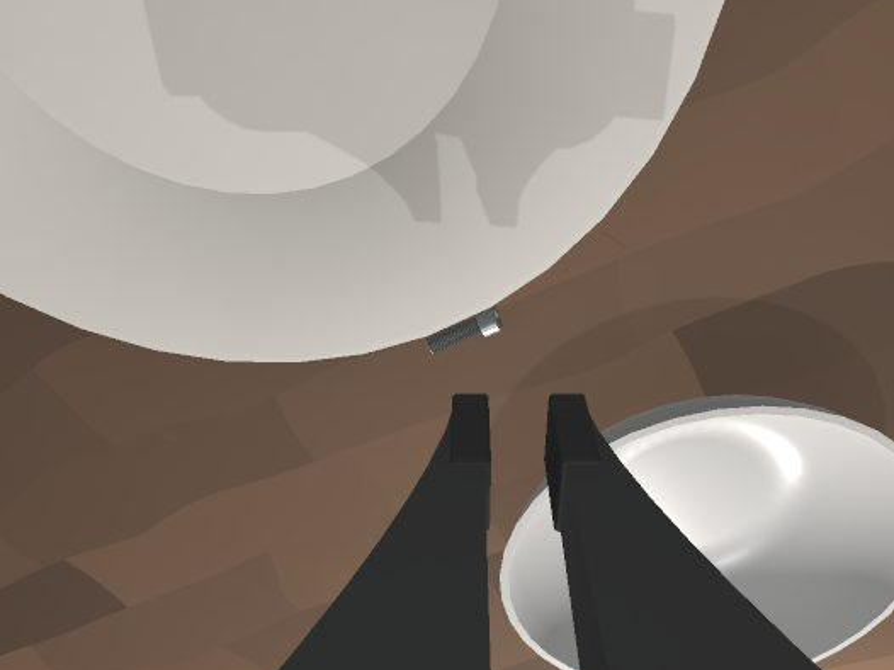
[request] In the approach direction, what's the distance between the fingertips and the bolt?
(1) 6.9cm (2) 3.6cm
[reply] 1
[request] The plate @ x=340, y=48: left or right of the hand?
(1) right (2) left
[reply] 2
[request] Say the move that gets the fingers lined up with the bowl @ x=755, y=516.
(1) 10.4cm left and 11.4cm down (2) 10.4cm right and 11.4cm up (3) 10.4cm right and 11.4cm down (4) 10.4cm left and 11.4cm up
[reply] 3
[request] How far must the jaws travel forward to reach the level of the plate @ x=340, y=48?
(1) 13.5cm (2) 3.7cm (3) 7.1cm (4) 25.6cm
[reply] 3
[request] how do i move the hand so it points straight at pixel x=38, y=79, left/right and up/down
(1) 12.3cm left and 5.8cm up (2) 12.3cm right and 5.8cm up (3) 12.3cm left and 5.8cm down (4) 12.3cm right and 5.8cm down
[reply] 1
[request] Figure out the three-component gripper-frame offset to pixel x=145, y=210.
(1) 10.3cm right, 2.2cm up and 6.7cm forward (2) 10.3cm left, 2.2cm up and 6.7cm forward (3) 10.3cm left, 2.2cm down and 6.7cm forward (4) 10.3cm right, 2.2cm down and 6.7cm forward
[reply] 2
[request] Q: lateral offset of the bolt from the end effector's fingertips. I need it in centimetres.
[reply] 1.1cm left.
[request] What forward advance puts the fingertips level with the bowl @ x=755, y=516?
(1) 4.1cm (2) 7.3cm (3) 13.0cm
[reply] 2
